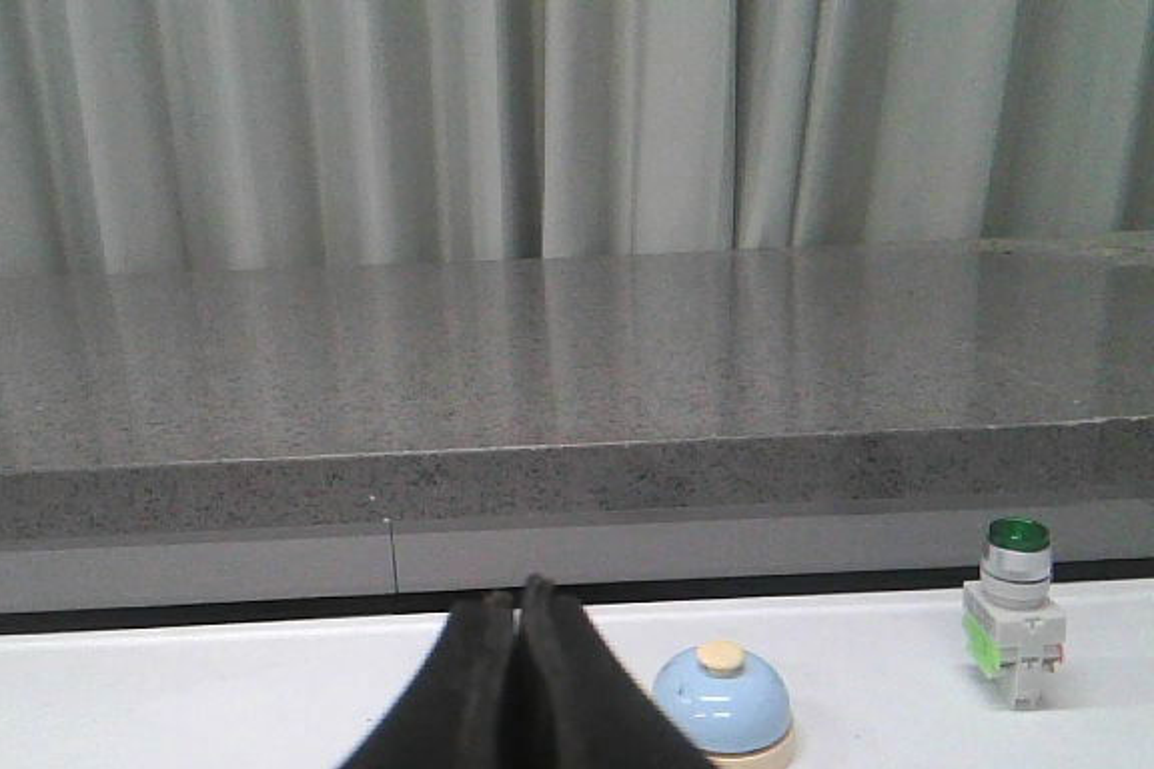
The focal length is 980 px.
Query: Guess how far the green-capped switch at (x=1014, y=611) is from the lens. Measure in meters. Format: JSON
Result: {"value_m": 0.431}
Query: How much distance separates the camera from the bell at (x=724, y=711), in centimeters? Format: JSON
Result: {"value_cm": 40.2}
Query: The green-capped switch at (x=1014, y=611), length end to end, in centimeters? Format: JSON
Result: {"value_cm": 8.5}
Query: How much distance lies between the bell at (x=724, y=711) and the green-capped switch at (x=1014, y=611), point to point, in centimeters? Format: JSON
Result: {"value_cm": 14.0}
